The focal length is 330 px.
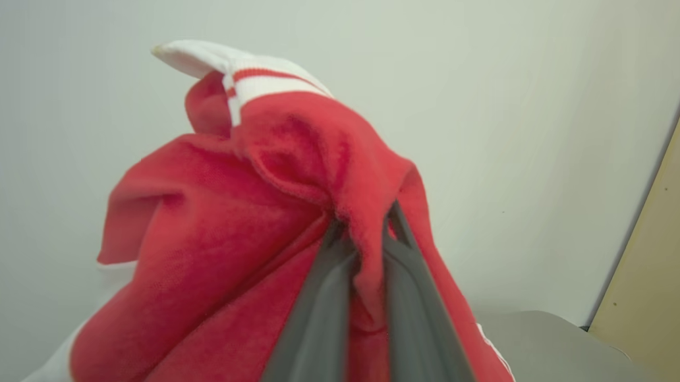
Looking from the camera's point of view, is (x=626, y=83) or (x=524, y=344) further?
(x=626, y=83)

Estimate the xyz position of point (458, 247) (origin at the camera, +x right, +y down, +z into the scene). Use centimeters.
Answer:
(32.5, 15.3, 86.7)

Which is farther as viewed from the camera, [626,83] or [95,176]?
[626,83]

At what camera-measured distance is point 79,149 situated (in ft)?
1.794

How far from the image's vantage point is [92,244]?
59.0cm

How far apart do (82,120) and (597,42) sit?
114.0 cm

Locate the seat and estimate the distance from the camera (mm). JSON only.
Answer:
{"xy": [590, 360], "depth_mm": 597}

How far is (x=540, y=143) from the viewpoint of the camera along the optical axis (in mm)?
856

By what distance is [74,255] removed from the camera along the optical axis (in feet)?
1.917

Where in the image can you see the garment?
(194, 249)

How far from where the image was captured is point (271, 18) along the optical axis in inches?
22.90

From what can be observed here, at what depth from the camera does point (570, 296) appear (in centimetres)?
103.9

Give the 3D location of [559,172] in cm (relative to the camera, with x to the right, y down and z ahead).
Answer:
(62.8, -5.4, 91.1)

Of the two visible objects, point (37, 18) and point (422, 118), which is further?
point (422, 118)

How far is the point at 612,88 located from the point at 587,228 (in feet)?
1.393

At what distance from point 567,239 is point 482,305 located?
365mm

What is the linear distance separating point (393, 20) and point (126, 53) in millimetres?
464

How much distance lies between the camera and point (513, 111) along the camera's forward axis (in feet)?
2.613

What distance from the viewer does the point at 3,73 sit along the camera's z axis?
490 mm
